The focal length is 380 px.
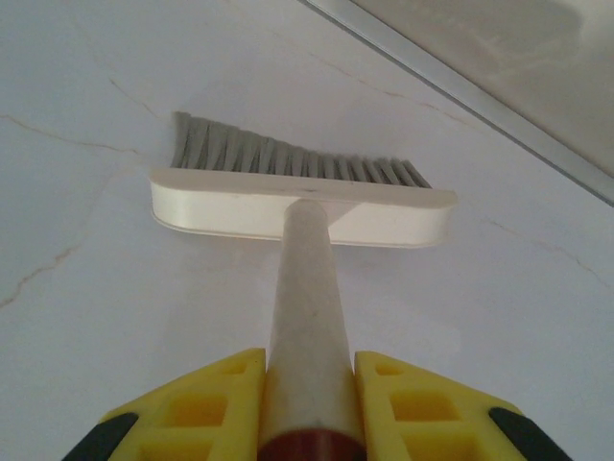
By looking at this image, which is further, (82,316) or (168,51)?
(168,51)

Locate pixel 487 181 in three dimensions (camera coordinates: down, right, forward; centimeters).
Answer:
(-3.8, 14.0, 29.2)

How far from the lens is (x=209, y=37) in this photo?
24.7 cm

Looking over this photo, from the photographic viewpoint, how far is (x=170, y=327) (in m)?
0.227

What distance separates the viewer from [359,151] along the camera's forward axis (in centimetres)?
26.7

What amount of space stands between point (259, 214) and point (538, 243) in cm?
24.0

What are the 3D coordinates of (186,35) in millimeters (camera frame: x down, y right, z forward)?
(-127, -79, 243)

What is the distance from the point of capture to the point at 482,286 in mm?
283

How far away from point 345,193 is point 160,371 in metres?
0.153

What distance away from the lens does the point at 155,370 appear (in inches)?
8.80

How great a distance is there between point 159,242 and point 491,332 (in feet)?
0.803

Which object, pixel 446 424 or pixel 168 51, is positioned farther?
pixel 168 51

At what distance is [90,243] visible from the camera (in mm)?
220

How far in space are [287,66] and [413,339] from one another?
0.686ft

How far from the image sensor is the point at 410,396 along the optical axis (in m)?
0.073

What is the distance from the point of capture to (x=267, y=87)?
25.4 centimetres

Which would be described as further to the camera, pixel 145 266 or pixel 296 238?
pixel 145 266
